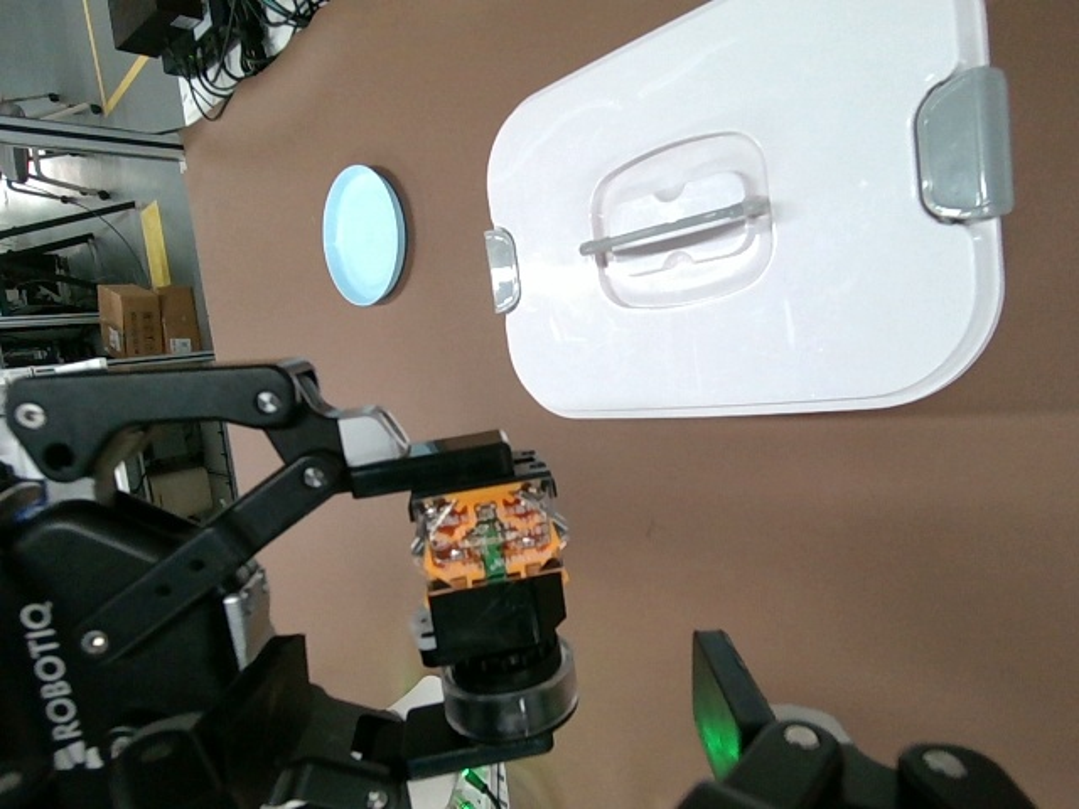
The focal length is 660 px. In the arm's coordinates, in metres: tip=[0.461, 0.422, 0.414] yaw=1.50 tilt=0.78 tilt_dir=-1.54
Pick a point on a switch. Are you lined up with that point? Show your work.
Switch: at (491, 553)
Spot straight below the gripper: (500, 644)
Offset right in the image: about 0.006 m
Offset up in the image: about 0.028 m
Image right, in the arm's axes = (cos(yaw), sin(yaw)) = (cos(1.50), sin(1.50)) = (0.071, 0.997)
Image up, in the arm's axes = (-sin(yaw), cos(yaw)) = (-0.997, 0.071)
Move = offset right * image right + offset up * image up = 0.006 * (0.071, 0.997) + 0.028 * (-0.997, 0.071) = (-0.027, 0.008) m
Goal = tip + move = (0.461, 0.422) + (-0.027, 0.008) = (0.434, 0.430) m
Distance to move = sqrt((-0.027)^2 + 0.008^2) = 0.028 m
Lined up (within 0.02 m)? 0.028 >= 0.02, so no
